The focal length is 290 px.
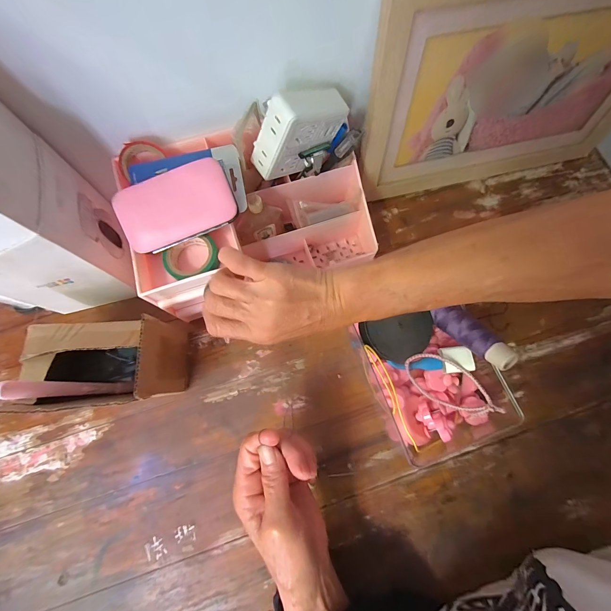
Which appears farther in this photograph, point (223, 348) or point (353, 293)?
point (223, 348)

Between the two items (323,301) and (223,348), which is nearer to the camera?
(323,301)

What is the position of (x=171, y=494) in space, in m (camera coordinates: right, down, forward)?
(-0.152, 0.214, 0.328)

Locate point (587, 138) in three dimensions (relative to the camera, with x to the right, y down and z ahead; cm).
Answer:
(42.1, -25.0, 42.4)

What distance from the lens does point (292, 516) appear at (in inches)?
9.05

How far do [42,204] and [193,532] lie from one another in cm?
35.9

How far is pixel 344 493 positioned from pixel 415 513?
0.278 feet

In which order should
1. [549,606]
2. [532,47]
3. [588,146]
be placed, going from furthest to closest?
[588,146] > [532,47] > [549,606]

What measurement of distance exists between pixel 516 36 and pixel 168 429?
0.570m

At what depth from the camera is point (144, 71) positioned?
52.1 cm

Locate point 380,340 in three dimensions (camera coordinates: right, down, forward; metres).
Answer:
(0.080, 0.037, 0.308)

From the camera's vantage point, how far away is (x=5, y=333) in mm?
373

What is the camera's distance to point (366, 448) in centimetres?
34.6

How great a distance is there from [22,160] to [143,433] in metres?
0.295

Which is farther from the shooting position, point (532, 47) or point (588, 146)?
point (588, 146)

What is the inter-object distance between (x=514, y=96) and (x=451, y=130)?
7.7 centimetres

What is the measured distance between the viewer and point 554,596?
0.727 feet

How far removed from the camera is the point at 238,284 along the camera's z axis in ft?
0.774

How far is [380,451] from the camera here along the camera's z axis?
344 millimetres

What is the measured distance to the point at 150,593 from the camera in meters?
0.305

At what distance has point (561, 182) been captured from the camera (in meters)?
0.448

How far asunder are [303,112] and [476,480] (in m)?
0.443

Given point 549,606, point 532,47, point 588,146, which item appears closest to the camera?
point 549,606
